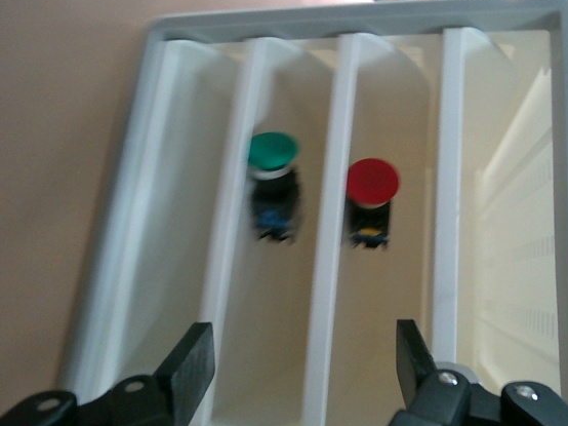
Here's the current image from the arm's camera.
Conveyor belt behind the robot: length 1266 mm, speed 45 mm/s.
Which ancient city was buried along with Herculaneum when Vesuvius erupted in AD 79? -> Pompeii
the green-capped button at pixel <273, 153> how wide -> approx. 32 mm
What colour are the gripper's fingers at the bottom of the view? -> They are black.
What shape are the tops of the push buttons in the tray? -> The tops of the buttons are round.
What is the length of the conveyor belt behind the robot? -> 1266 mm
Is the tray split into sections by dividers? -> Yes, it is.
